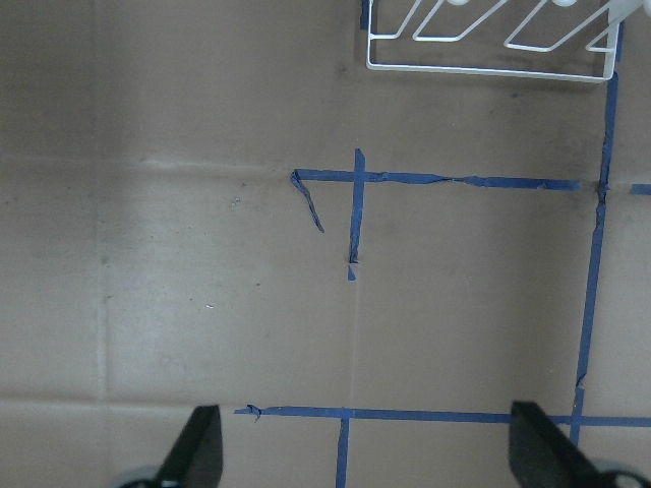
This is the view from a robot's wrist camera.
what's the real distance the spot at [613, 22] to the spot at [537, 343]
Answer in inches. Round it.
About 12 in, straight-line.
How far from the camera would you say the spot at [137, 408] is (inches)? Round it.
Its depth is about 19 in.
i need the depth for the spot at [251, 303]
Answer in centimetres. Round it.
I'd say 47 cm.
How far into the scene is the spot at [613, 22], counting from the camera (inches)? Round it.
Maybe 17 in.
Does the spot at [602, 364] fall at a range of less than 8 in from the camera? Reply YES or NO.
NO
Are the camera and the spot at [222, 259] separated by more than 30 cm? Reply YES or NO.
YES
